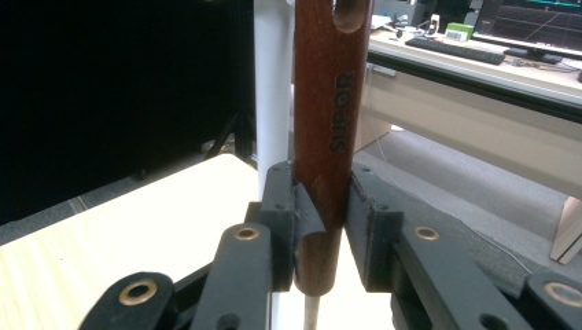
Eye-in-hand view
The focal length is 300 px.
In this image, pixel column 472, row 22 is behind pixel column 315, row 87 by roughly 1.78m.
The estimated depth of pixel column 382, row 95 from the camera is 1.72m.
Between pixel column 378, row 113 and pixel column 80, row 106, the one lying at greater depth is pixel column 378, row 113.
Pixel column 382, row 95 lies at a distance from pixel column 39, row 101 of about 1.57m.
Looking through the camera, pixel column 487, row 135 is about 1.42m away.
